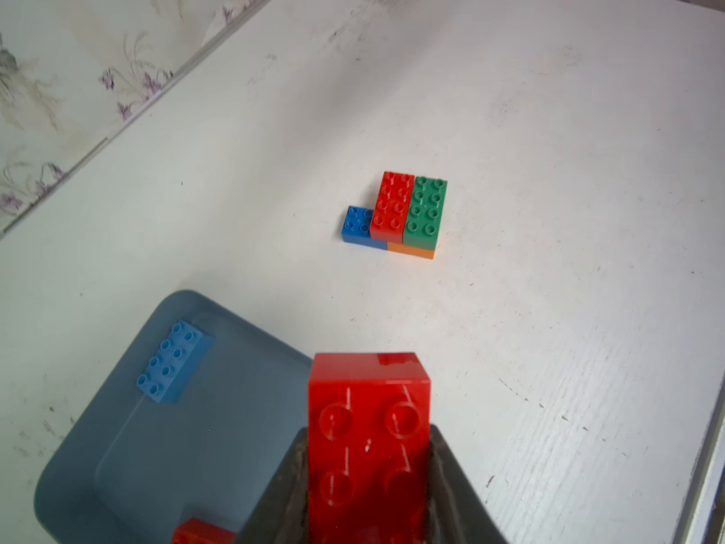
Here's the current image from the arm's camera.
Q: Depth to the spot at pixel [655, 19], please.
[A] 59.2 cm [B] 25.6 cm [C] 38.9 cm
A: [C] 38.9 cm
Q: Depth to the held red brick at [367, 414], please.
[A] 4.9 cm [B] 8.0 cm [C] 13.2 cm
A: [B] 8.0 cm
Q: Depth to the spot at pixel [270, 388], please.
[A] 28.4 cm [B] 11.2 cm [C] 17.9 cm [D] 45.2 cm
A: [A] 28.4 cm
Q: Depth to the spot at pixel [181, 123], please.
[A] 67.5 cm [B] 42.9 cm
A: [B] 42.9 cm
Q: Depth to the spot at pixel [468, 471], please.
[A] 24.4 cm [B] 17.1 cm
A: [A] 24.4 cm
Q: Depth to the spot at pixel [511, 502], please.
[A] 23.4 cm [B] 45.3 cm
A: [A] 23.4 cm
